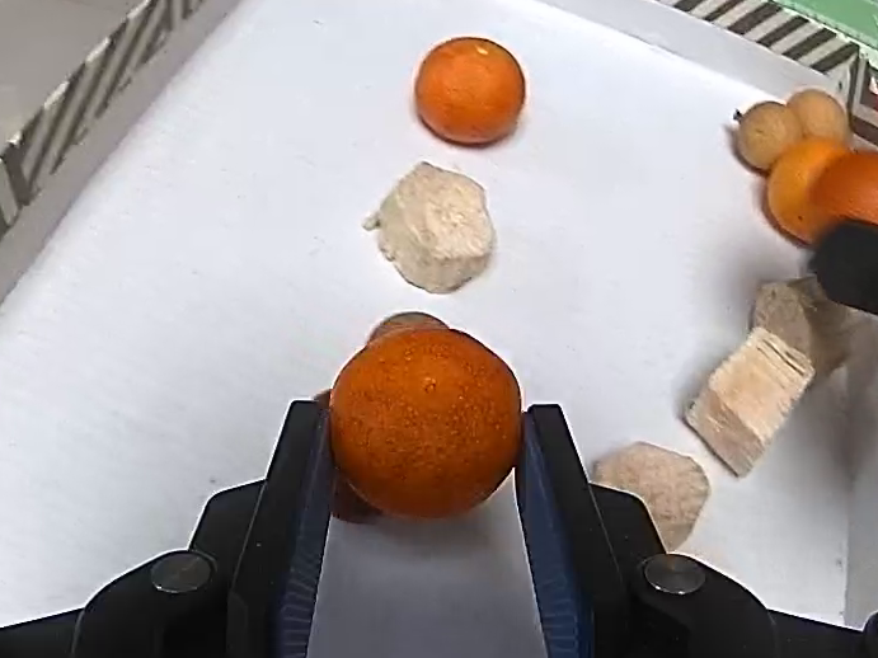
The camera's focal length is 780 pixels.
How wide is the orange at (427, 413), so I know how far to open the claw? 2.9 cm
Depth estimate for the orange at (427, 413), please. 11.3 cm
